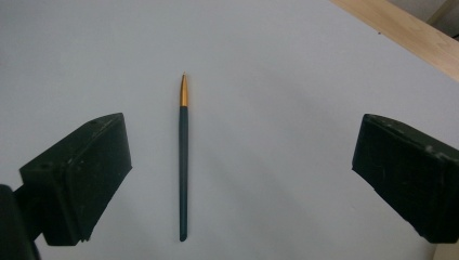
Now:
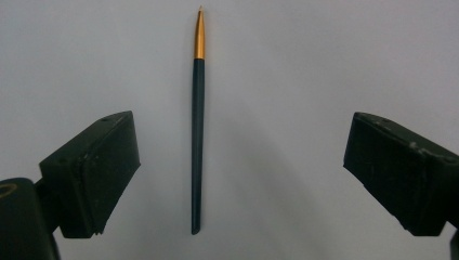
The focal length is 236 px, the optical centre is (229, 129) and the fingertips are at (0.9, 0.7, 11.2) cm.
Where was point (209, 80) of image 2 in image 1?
[192, 121]
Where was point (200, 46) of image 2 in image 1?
[184, 97]
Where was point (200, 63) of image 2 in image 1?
[185, 109]
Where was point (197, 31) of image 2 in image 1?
[182, 88]
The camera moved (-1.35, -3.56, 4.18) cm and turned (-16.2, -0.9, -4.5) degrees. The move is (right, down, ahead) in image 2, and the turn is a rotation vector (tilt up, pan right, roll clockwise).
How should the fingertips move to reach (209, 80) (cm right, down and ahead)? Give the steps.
Same point in image 1: (192, 121)
Lens distortion: small
Corrected for the turn = (192, 121) rotated by (16.2, 0.9, 4.5) degrees = (197, 49)
Parallax in y = 49 - 80 = -31 px
Pixels from centre = 49 - 129 = -80 px
Depth = (focal length × move down - pixels from centre × move ahead) / parallax = (236 × (-3.56) - (-80) × 4.18) / (-31) = (-840.16 - (-334.4)) / (-31) = -505.76 / (-31) = 16.3 cm
Right of the camera = (x - centre x) × depth / focal length = (209 - 229) × 16.3 / 236 = -1.4 cm
Down from the camera = (y - centre y) × depth / focal length = (80 - 129) × 16.3 / 236 = -3.4 cm
From the fingertips = (right, down, depth) - fingertips = (-1.4, -3.4, 16.3) - (0.9, 0.7, 11.2) = (-2.3, -4.1, 5.1) cm
Between the fingers? no
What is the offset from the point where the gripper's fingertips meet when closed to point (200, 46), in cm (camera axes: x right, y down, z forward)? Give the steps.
Same point in image 1: (184, 97)
Lens distortion: small
Corrected for the turn = (184, 97) rotated by (16.2, 0.9, 4.5) degrees = (190, 21)
Parallax in y = 21 - 46 = -25 px
Pixels from centre = 21 - 129 = -108 px
Depth = (focal length × move down - pixels from centre × move ahead) / parallax = (236 × (-3.56) - (-108) × 4.18) / (-25) = (-840.16 - (-451.44)) / (-25) = -388.72 / (-25) = 15.5 cm
Right of the camera = (x - centre x) × depth / focal length = (200 - 229) × 15.5 / 236 = -1.9 cm
Down from the camera = (y - centre y) × depth / focal length = (46 - 129) × 15.5 / 236 = -5.5 cm
From the fingertips = (right, down, depth) - fingertips = (-1.9, -5.5, 15.5) - (0.9, 0.7, 11.2) = (-2.8, -6.2, 4.3) cm
Between the fingers? no
